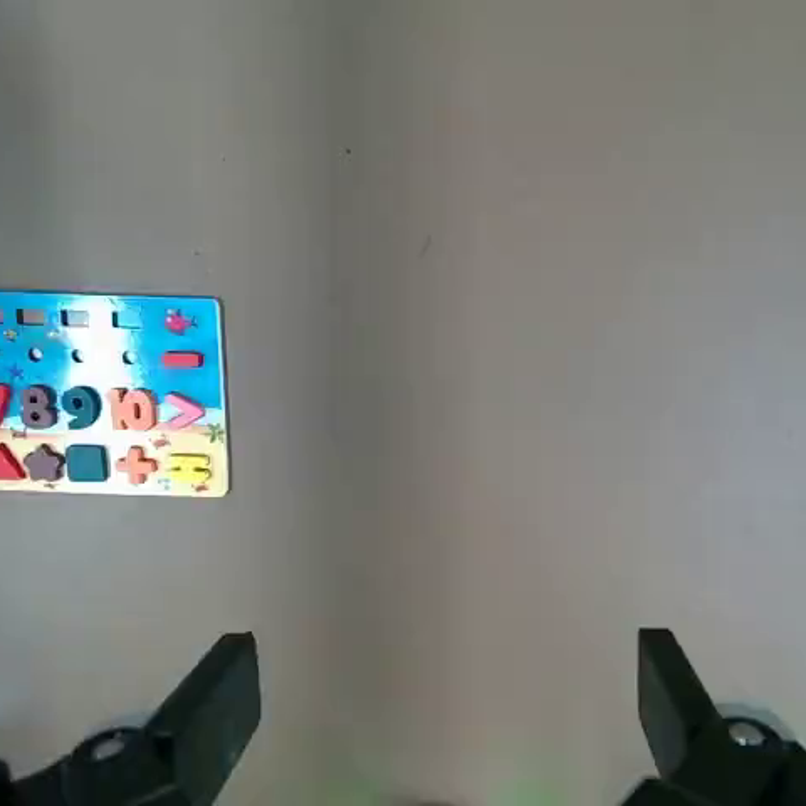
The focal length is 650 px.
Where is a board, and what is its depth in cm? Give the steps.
Position in the image: (86, 393)
Endpoints: (86, 493), (91, 295)
Span in the image = sqrt((91 - 86)^2 + (493 - 295)^2) = 198 px
Physical span ≈ 17.9 cm
Distance from the camera = focal length * physical span / span in the image = 650 * 17.9 / 198 = 58.8 cm
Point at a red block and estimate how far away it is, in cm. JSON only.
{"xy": [4, 469], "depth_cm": 58.5}
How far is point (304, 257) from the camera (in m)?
0.549
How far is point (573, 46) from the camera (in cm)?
51.0
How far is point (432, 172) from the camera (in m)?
0.533
